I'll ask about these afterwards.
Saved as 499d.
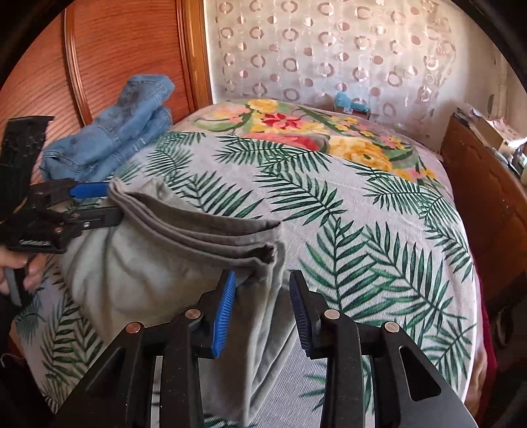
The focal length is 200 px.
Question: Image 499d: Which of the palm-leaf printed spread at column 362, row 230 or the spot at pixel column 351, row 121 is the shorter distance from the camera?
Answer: the palm-leaf printed spread at column 362, row 230

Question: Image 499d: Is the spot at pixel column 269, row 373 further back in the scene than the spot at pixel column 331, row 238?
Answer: no

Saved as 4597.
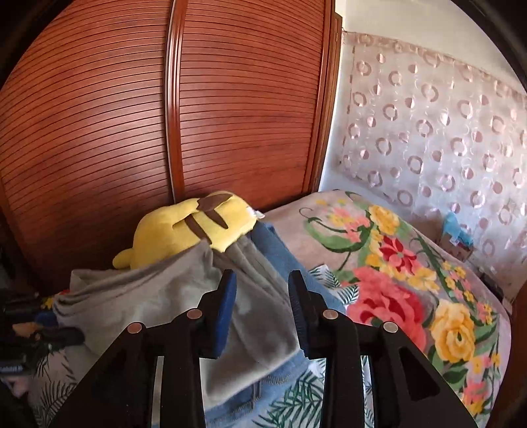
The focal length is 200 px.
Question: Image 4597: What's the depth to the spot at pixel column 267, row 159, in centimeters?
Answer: 94.5 cm

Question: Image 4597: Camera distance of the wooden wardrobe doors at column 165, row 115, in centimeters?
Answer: 56.8 cm

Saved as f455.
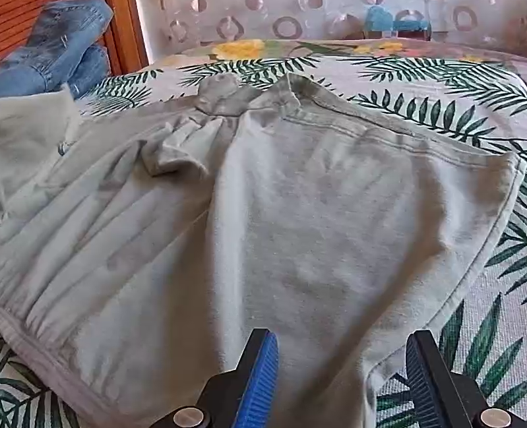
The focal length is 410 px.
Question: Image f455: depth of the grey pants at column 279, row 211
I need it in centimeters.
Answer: 17.1 cm

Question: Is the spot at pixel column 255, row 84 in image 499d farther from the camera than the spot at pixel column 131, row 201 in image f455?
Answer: yes

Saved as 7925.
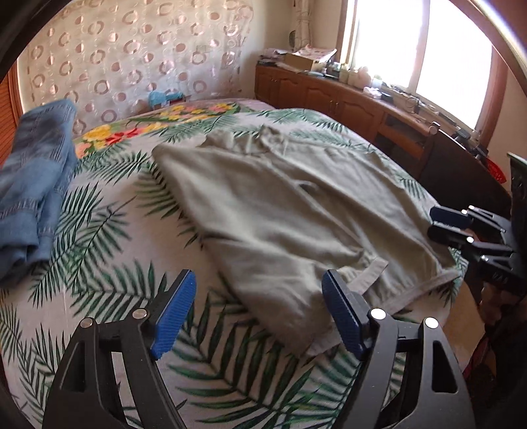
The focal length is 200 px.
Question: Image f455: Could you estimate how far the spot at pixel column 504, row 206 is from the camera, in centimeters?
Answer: 14.9 cm

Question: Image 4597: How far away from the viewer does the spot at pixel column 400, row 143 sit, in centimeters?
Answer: 131.5 cm

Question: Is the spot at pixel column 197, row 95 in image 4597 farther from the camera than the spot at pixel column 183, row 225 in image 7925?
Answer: yes

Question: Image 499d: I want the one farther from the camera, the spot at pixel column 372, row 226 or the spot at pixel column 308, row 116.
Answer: the spot at pixel column 308, row 116

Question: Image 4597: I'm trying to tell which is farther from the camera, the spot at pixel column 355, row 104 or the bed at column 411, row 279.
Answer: the spot at pixel column 355, row 104

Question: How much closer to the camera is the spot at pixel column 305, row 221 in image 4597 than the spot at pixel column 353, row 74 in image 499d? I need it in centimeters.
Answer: 47.8 cm

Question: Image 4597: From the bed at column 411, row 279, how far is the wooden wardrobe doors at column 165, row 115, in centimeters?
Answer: 104.7 cm

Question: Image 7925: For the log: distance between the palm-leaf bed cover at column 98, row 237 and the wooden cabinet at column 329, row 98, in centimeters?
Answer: 159.0 cm

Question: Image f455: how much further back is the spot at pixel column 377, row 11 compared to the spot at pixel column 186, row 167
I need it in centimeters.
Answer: 168.9 cm

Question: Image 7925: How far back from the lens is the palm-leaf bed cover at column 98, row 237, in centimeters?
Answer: 15.4 cm

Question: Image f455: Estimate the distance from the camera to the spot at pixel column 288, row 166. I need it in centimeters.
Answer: 19.6 cm

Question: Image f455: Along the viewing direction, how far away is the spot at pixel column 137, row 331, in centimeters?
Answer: 13.7 cm

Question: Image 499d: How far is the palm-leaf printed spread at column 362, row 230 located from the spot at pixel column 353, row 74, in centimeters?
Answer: 182.5 cm

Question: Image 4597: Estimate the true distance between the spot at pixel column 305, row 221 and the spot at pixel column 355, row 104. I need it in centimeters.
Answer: 145.4 cm

